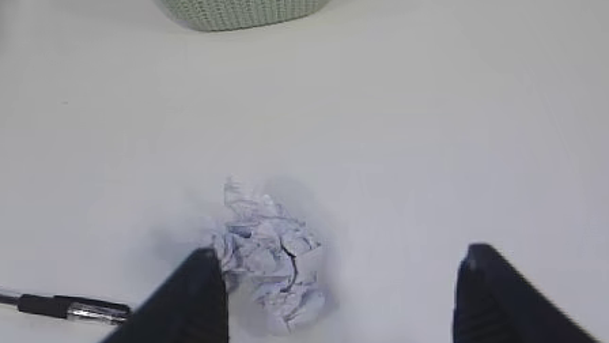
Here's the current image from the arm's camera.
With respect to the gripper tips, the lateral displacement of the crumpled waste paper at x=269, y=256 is 32 millimeters left.
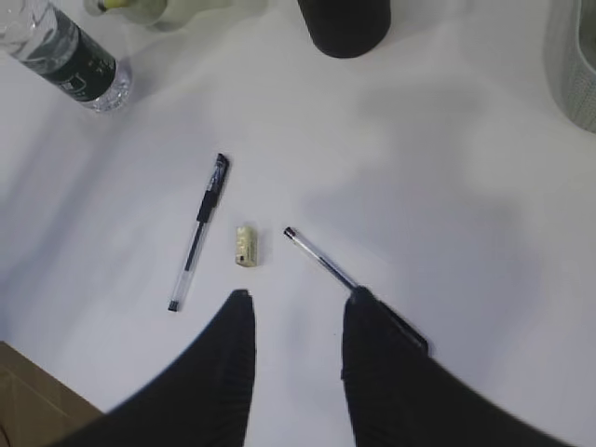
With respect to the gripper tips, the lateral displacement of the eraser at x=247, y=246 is 37 millimeters left.
